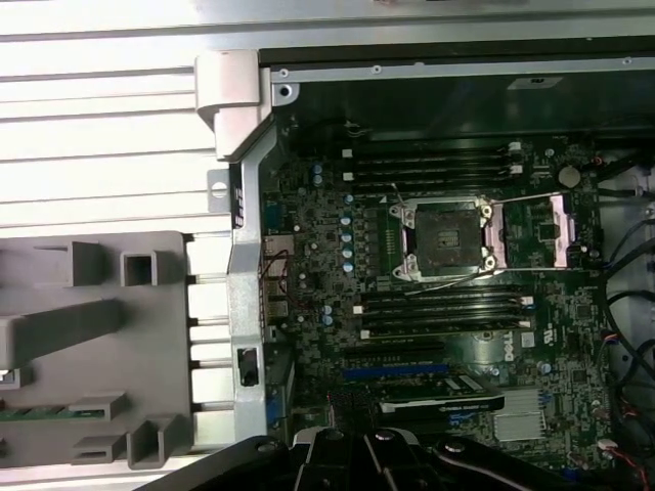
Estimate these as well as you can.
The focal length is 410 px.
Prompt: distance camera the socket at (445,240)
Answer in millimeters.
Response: 363

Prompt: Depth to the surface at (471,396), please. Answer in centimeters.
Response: 29.2

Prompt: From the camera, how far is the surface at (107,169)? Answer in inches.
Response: 15.0

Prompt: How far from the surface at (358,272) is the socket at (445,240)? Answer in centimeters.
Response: 8.3

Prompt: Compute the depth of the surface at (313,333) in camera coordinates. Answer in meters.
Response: 0.360

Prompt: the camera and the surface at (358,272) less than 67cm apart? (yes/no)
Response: Yes

